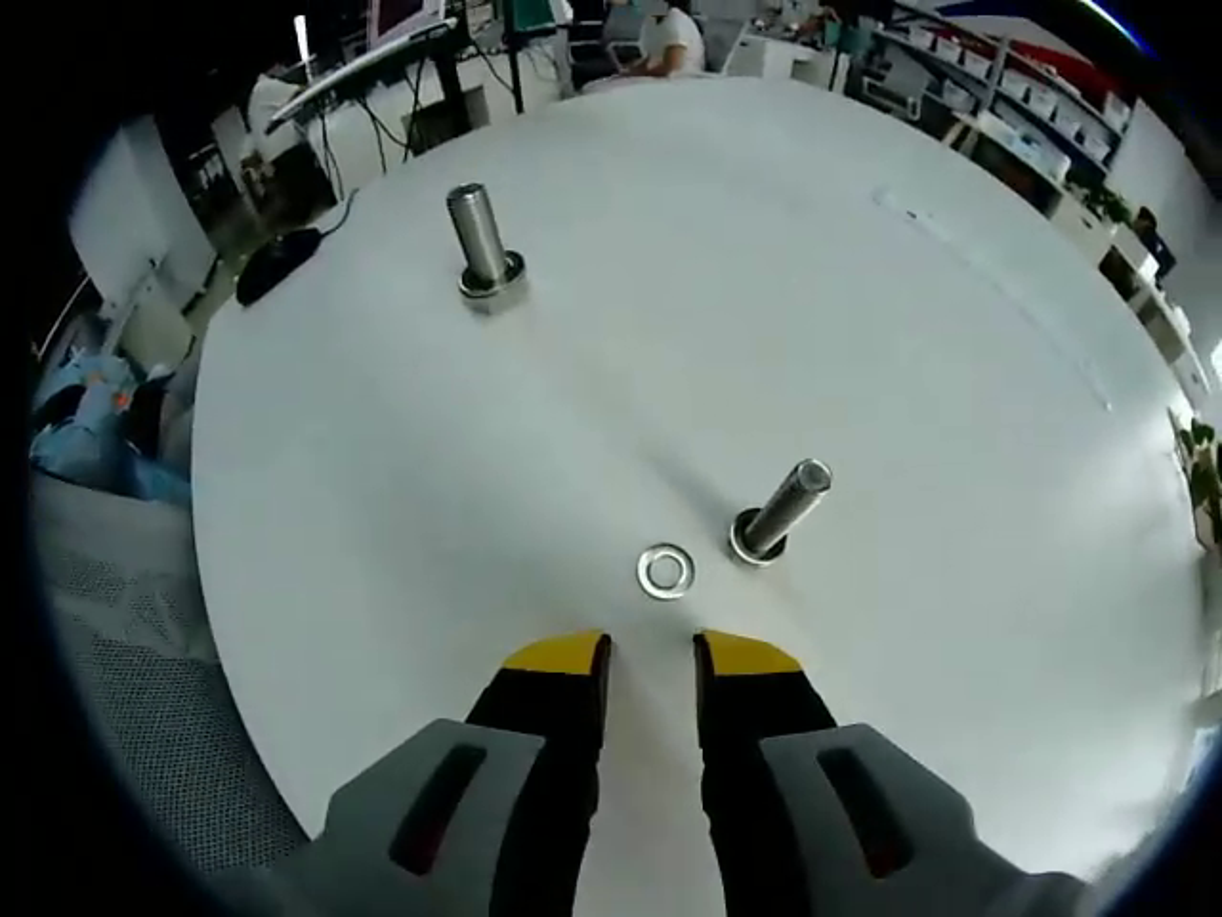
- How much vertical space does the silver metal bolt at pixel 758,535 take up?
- 6.1 cm
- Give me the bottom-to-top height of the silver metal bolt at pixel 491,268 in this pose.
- 6.6 cm
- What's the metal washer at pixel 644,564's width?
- 1.9 cm
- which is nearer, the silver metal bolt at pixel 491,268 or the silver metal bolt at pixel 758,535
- the silver metal bolt at pixel 758,535
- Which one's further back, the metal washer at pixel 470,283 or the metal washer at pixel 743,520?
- the metal washer at pixel 470,283
